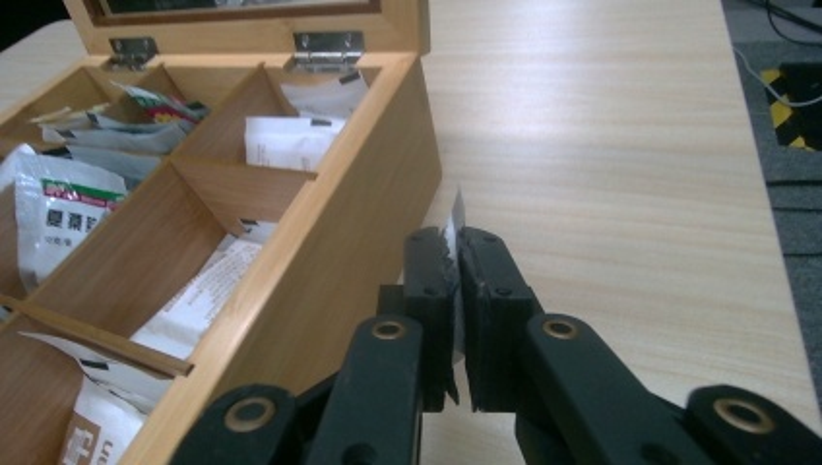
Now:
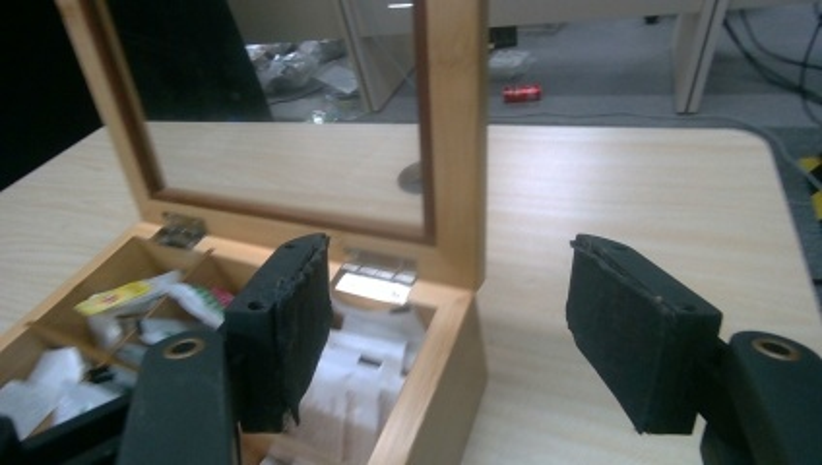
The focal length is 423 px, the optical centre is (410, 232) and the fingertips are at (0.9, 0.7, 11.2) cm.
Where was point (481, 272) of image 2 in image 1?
[426, 37]
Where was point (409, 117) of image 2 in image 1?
out of view
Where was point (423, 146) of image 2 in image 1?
out of view
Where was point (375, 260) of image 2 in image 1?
[324, 41]
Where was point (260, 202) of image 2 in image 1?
[209, 10]
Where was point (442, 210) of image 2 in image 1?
out of view
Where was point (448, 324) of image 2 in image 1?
[392, 76]
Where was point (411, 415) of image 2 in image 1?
[354, 138]
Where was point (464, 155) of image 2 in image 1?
out of view
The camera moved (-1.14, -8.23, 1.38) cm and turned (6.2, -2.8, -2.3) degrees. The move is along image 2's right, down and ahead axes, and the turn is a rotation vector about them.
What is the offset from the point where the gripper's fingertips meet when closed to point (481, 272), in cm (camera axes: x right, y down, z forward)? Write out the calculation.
Match in image 1: (426, 37)
Lens distortion: small
With the camera's turn undone = (426, 37) rotated by (-6.2, 2.8, 2.3) degrees = (452, 91)
Shift in y = 91 − 272 = -181 px
Pixels from centre = 91 − 232 = -141 px
Depth = (focal length × move down − pixels from centre × move ahead) / shift = (423 × (-8.23) − (-141) × 1.38) / (-181) = (-3481.29 − (-194.58)) / (-181) = -3286.71 / (-181) = 18.2 cm
Right of the camera = (x − centre x) × depth / focal length = (481 − 410) × 18.2 / 423 = 3.1 cm
Down from the camera = (y − centre y) × depth / focal length = (272 − 232) × 18.2 / 423 = 1.7 cm
Offset = (right, down, depth) − fingertips = (3.1, 1.7, 18.2) − (0.9, 0.7, 11.2) = (2.2, 1.0, 7.0) cm
If I closed now, would that point be between the fingertips? no
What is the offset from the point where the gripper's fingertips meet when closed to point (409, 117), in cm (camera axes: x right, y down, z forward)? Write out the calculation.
Match in image 1: out of view, so can't triangulate
Depth ≈ 16.5 cm
Right of the camera = (x − centre x) × depth / focal length = (409 − 410) × 16.5 / 423 = 0.0 cm
Down from the camera = (y − centre y) × depth / focal length = (117 − 232) × 16.5 / 423 = -4.5 cm
Offset = (right, down, depth) − fingertips = (0.0, -4.5, 16.5) − (0.9, 0.7, 11.2) = (-0.9, -5.2, 5.3) cm
If I closed now, would that point be between the fingertips? no
